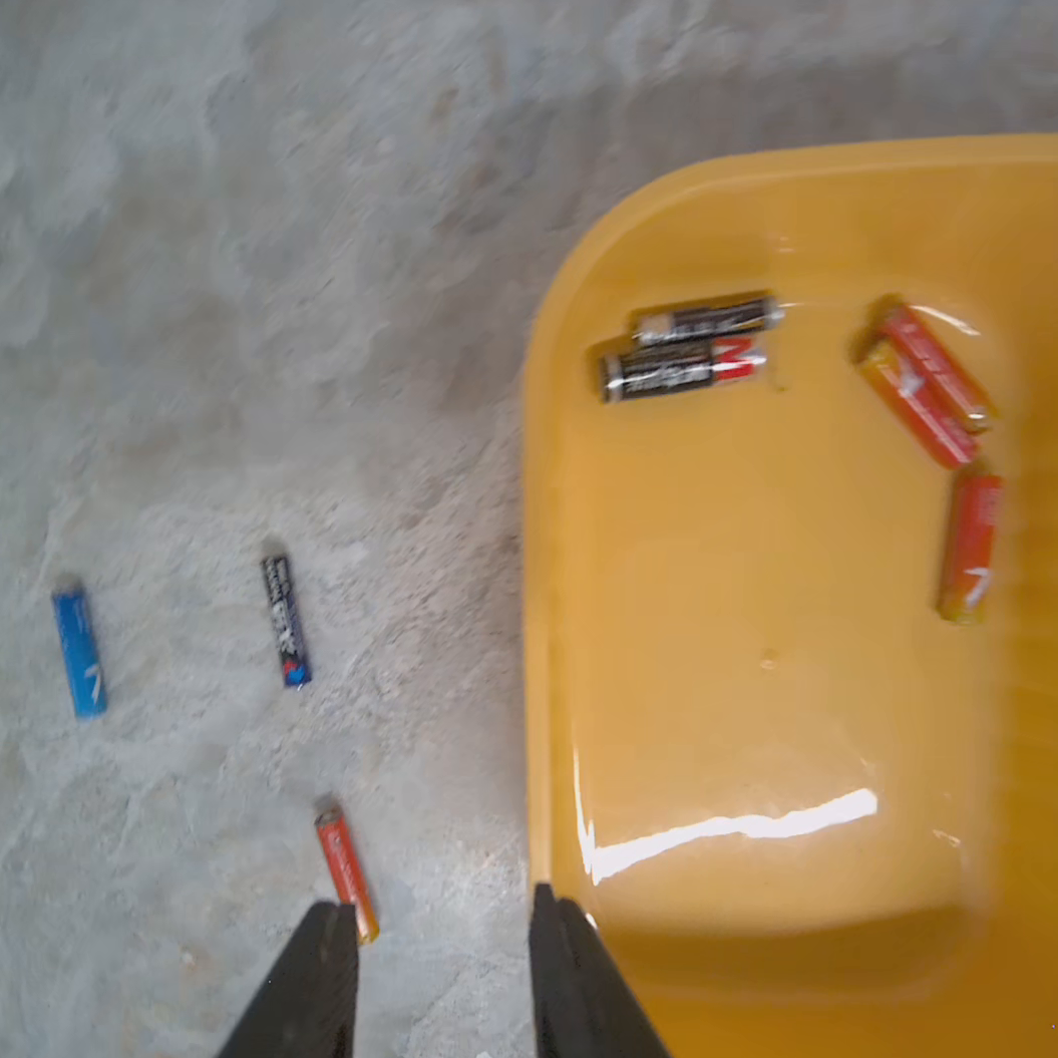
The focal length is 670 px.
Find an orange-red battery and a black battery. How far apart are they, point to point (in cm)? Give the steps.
Orange-red battery: at (338, 847), depth ≈ 22.8 cm
Black battery: at (699, 363), depth ≈ 20.2 cm
Gap in the image plane ≈ 18.5 cm
Depth gap = 22.8 − 20.2 = 2.6 cm
Distance = √(gap in the image plane² + depth gap²) = √(18.5² + 2.6²) = 18.7 cm
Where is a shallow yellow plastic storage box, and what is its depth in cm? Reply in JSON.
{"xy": [893, 834], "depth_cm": 21.9}
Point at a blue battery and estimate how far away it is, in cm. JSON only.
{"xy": [70, 601], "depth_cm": 22.9}
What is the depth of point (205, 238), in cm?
22.2
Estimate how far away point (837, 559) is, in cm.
21.2
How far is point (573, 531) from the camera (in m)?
0.218
